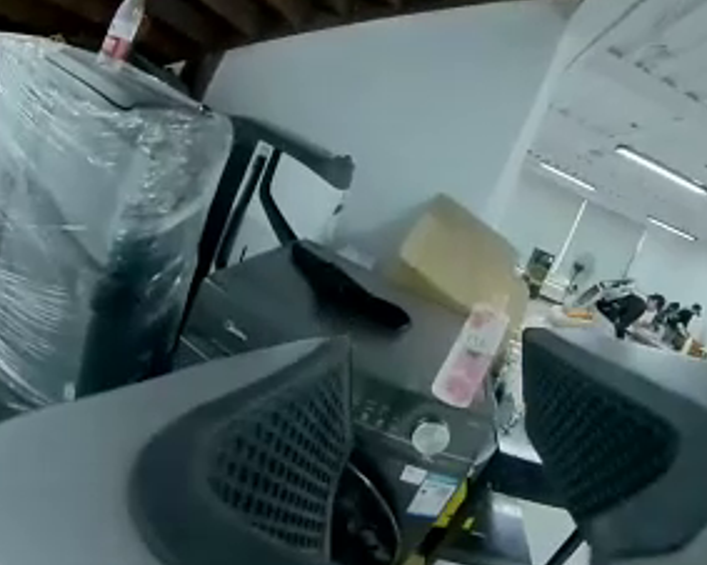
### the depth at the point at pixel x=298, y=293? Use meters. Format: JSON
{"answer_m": 0.84}

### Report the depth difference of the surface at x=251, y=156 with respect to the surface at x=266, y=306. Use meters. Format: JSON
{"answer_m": 0.75}

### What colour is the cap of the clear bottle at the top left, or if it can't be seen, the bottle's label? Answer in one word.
Red

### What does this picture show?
A tilted view past two dark gripper fingers shows a dark appliance with several items on top, a plastic-wrapped object to the left, and people in a bright room in the background.

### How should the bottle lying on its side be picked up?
Grip gently around its middle

